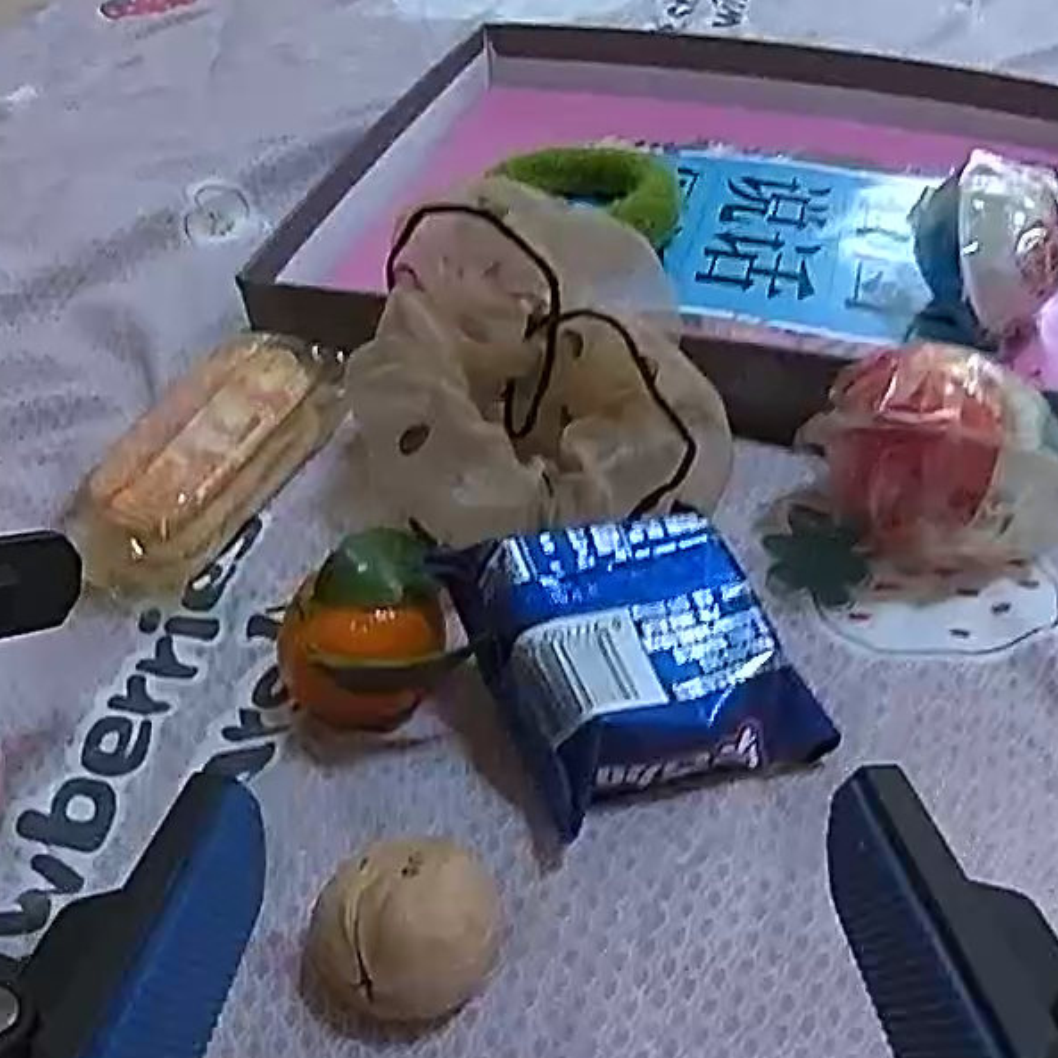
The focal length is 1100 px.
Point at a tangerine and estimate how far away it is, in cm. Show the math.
Location: (361, 641)
Edges: (301, 716), (428, 568)
Size in pixels = √((428 - 301)² + (716 - 568)²) = 195 px
Physical size ≈ 4.2 cm
Depth = focal length · physical size / size in pixels = 1100 · 4.2 / 195 = 23.7 cm
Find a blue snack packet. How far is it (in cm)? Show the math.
Location: (646, 661)
Edges: (496, 704), (770, 616)
Size in pixels = √((770 - 496)² + (704 - 616)²) = 288 px
Physical size ≈ 5.7 cm
Depth = focal length · physical size / size in pixels = 1100 · 5.7 / 288 = 21.8 cm
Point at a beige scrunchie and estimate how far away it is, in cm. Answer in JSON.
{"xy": [520, 400], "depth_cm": 27.6}
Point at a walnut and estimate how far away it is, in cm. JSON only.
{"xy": [398, 932], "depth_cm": 16.6}
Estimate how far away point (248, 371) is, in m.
0.298
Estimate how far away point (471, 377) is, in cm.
26.5
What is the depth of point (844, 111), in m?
0.440
